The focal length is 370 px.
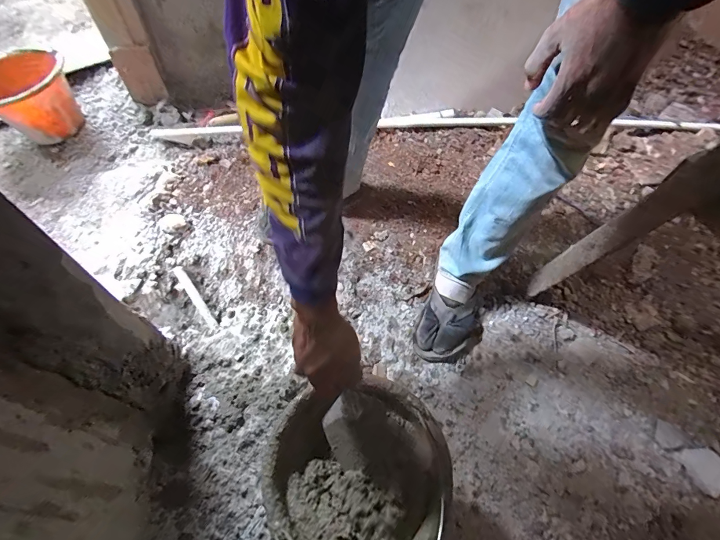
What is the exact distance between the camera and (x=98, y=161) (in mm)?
987

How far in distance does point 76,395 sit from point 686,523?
3.068 ft

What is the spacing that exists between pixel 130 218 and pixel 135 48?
1.448 ft

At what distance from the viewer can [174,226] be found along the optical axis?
0.87 meters

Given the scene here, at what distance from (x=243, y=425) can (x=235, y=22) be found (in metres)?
0.63

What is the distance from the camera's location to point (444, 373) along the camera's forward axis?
727 millimetres

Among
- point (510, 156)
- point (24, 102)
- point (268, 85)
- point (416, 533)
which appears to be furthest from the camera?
point (24, 102)

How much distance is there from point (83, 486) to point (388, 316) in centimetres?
53.9

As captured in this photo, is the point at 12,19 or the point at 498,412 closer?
the point at 498,412

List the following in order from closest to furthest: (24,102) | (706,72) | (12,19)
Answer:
1. (24,102)
2. (706,72)
3. (12,19)

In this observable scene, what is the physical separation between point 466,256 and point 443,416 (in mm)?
303

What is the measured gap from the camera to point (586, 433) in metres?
0.70

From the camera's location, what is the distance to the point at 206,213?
34.76 inches

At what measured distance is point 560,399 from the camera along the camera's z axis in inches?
28.62

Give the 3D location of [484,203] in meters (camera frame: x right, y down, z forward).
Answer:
(0.218, -0.118, 0.647)

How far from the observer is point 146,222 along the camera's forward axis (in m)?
0.88

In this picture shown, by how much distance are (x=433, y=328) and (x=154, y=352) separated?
0.52 meters

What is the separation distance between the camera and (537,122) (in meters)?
0.50

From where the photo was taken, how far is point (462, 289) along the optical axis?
72.6 centimetres

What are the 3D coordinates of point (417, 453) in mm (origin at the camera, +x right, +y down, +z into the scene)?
(84, 270, 540)

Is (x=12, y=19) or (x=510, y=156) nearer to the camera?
(x=510, y=156)

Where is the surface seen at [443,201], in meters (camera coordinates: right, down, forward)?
(0.212, -0.175, 0.940)

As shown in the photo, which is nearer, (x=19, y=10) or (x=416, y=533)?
(x=416, y=533)
